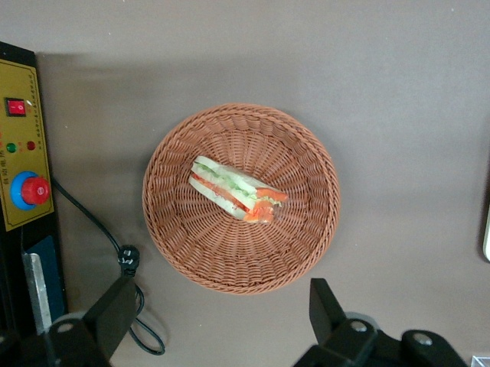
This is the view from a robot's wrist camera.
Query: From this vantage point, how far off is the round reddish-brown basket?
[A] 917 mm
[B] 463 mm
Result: B
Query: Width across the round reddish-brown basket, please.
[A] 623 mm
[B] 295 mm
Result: B
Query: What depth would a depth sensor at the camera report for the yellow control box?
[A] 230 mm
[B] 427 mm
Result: B
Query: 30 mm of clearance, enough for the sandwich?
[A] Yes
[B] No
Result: B
